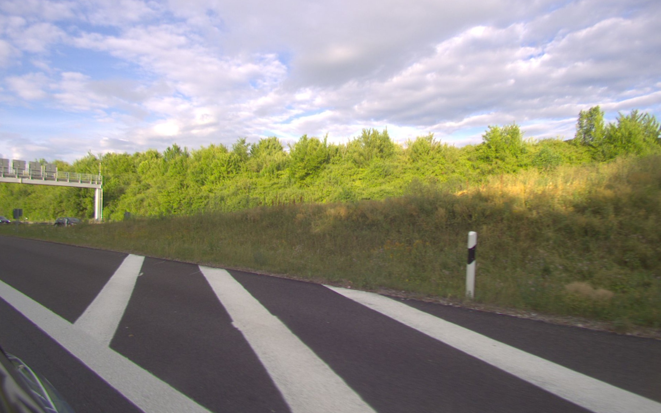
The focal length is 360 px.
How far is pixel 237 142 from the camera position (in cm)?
6385

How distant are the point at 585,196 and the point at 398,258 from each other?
4961 millimetres

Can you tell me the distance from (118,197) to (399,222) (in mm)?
63163

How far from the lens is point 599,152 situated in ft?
136

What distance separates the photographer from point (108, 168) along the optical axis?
7423 centimetres

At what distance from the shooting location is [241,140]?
6336cm

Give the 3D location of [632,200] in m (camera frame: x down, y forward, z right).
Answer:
(-0.14, 7.87, 6.54)

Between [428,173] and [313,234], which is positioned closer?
[313,234]

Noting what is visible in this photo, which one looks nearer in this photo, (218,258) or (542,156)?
(218,258)

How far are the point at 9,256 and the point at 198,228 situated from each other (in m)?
6.54

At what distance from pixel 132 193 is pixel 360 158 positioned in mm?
38660

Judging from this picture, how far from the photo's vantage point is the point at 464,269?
23.5ft

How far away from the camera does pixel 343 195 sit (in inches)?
1711

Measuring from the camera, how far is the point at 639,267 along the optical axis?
20.4 ft

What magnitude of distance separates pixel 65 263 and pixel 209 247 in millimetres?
3973

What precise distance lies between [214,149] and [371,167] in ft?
107

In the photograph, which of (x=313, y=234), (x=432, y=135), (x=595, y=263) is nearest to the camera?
(x=595, y=263)

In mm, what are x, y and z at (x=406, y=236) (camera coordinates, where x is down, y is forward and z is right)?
(777, 9675, 2041)

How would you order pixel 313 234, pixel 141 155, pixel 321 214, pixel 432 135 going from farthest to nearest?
pixel 141 155, pixel 432 135, pixel 321 214, pixel 313 234

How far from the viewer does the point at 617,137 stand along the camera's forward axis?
135ft

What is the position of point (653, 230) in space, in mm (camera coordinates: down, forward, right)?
(436, 6692, 5942)

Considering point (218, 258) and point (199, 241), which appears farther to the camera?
point (199, 241)

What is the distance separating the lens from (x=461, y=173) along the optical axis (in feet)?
149
